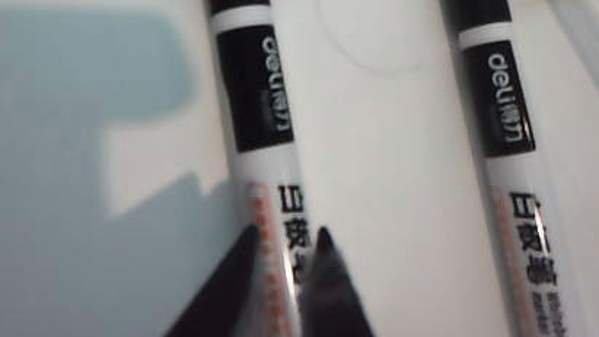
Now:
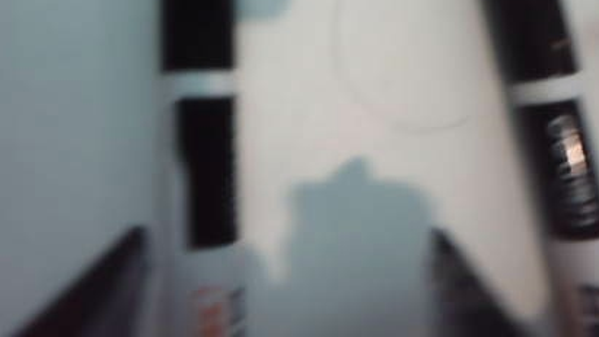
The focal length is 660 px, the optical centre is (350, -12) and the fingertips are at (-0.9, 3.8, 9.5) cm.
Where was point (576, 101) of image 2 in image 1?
[508, 42]
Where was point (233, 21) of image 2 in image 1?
out of view
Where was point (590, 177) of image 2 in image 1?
[517, 103]
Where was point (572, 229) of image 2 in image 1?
[503, 145]
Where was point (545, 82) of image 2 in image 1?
[485, 27]
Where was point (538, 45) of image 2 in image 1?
out of view
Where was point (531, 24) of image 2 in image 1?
out of view
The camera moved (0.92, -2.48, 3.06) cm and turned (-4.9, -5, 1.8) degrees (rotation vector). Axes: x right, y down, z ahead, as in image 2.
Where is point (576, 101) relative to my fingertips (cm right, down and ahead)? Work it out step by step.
Match in image 1: (508, 42)
Lens distortion: small
Corrected for the turn = (508, 42) rotated by (4.9, 5, -1.8) degrees = (571, -20)
Parallax in y = -20 - 101 = -121 px
Pixels from centre = -20 - (-12) = -8 px
Depth = (focal length * move down - pixels from centre * move ahead) / parallax = (660 * (-2.48) - (-8) * 3.06) / (-121) = (-1636.8 - (-24.48)) / (-121) = -1612.32 / (-121) = 13.3 cm
Right of the camera = (x - centre x) * depth / focal length = (576 - 350) * 13.3 / 660 = 4.6 cm
Down from the camera = (y - centre y) * depth / focal length = (101 - (-12)) * 13.3 / 660 = 2.3 cm
Offset = (right, down, depth) - fingertips = (4.6, 2.3, 13.3) - (-0.9, 3.8, 9.5) = (5.5, -1.5, 3.8) cm
Between the fingers? no
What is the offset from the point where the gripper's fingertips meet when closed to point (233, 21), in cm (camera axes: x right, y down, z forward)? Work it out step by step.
Match in image 1: out of view, so can't triangulate
Depth: about 13.2 cm
Right of the camera = (x - centre x) * depth / focal length = (233 - 350) * 13.2 / 660 = -2.3 cm
Down from the camera = (y - centre y) * depth / focal length = (21 - (-12)) * 13.2 / 660 = 0.7 cm
Offset = (right, down, depth) - fingertips = (-2.3, 0.7, 13.2) - (-0.9, 3.8, 9.5) = (-1.4, -3.1, 3.7) cm
Between the fingers? no
